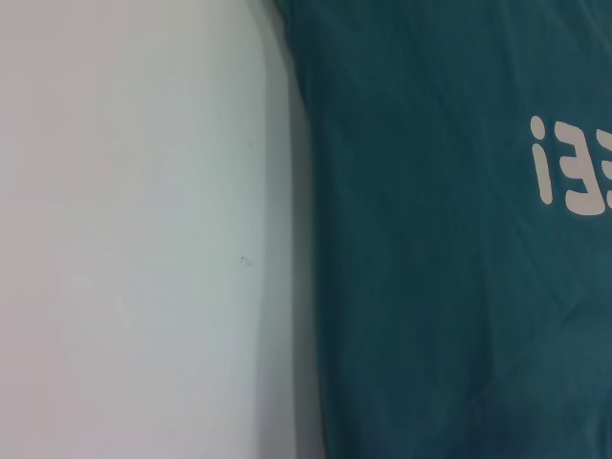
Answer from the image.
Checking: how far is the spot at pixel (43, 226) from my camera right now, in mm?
183 millimeters
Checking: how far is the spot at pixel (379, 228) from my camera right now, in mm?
239 millimeters
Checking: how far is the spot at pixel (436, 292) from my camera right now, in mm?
247 millimeters
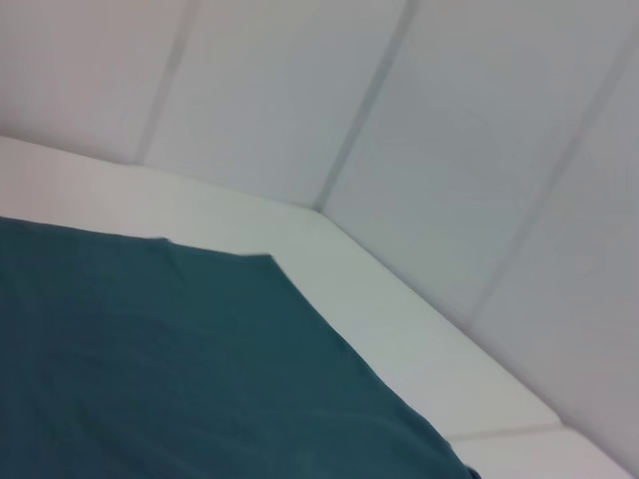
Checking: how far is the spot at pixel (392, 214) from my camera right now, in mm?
1060 millimeters
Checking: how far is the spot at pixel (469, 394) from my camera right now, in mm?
731 millimeters
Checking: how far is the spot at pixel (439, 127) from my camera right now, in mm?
1009 millimeters
